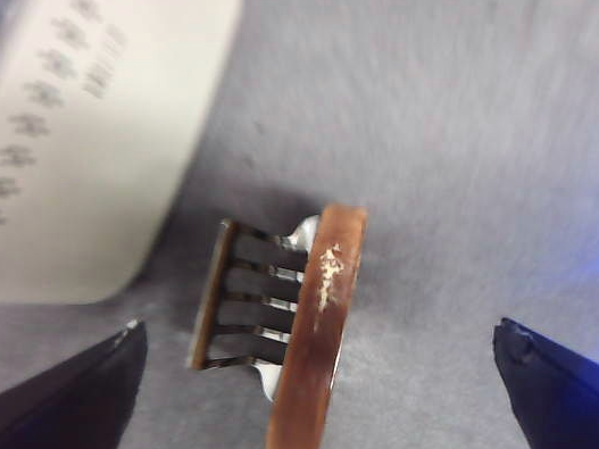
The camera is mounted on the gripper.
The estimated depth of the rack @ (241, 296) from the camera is 0.306 meters.
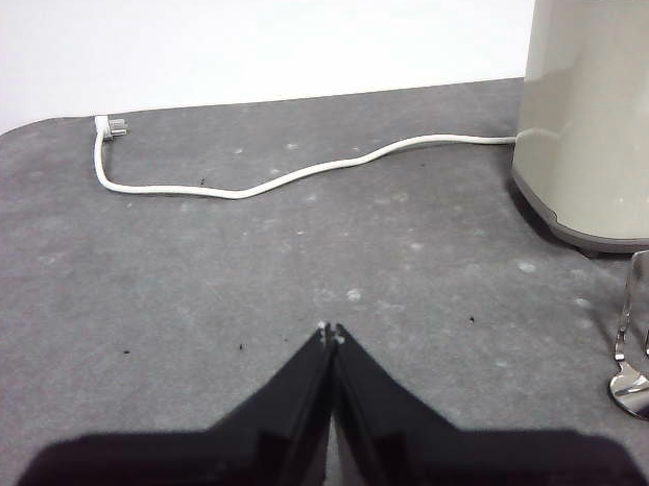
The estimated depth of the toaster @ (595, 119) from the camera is 0.286 meters.
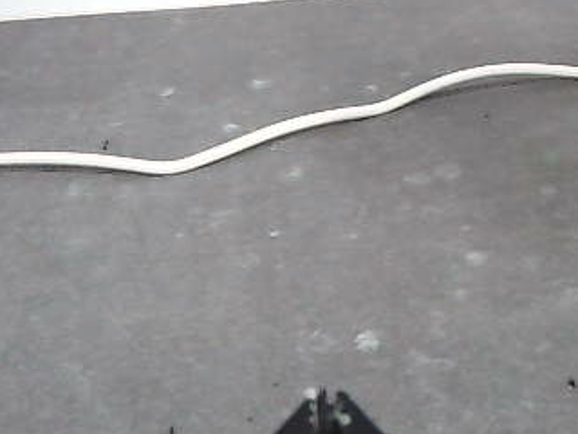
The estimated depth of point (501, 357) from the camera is 0.306 meters.
